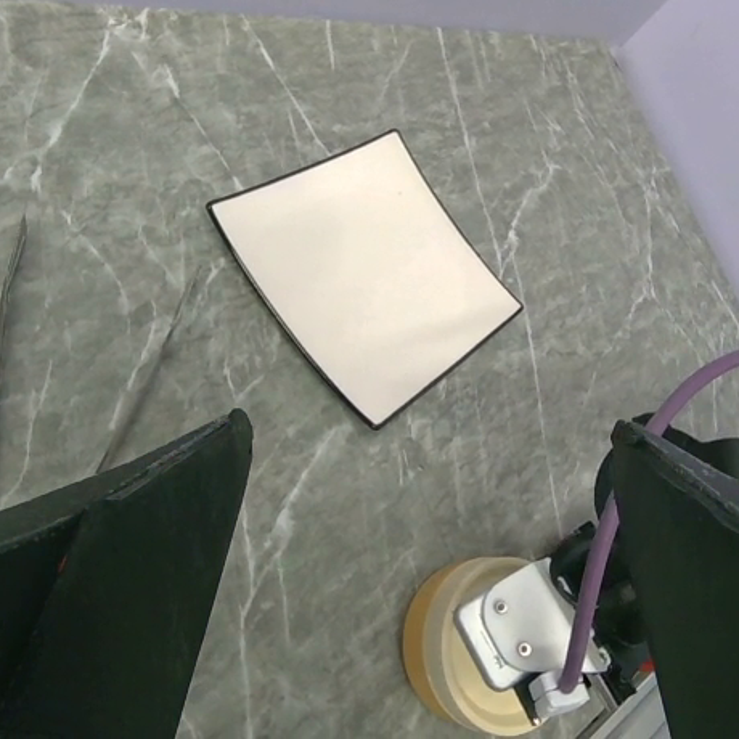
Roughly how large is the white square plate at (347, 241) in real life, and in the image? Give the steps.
Real span ≈ 21.1 cm
Edges: (299, 172), (443, 373)
Apparent span = √((443 - 299)² + (373 - 172)²) = 247 px
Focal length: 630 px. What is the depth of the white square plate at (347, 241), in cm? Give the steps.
Distance = focal length × real span / apparent span = 630 × 21.1 / 247 = 53.8 cm
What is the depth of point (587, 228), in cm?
74.9
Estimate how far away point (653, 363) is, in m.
0.73
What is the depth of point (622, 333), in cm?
71.9
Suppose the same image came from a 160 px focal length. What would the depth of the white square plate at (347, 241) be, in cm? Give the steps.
Distance = focal length × real span / apparent span = 160 × 21.1 / 247 = 13.7 cm
